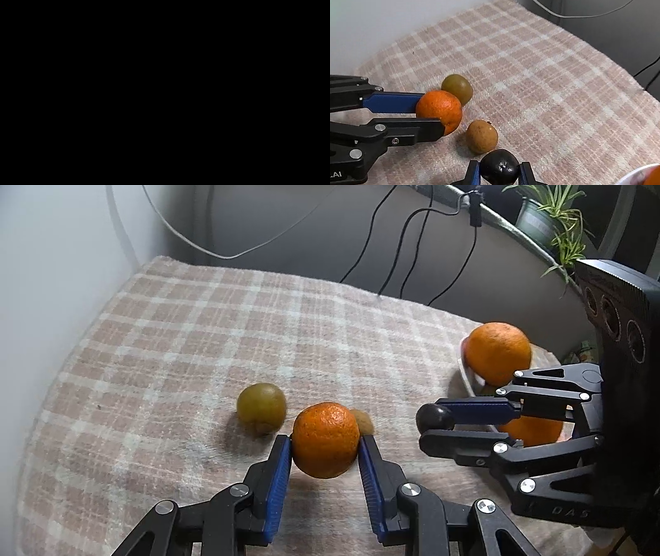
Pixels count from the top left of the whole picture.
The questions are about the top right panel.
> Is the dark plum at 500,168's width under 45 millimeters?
Yes.
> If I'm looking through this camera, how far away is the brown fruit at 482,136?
155 millimeters.
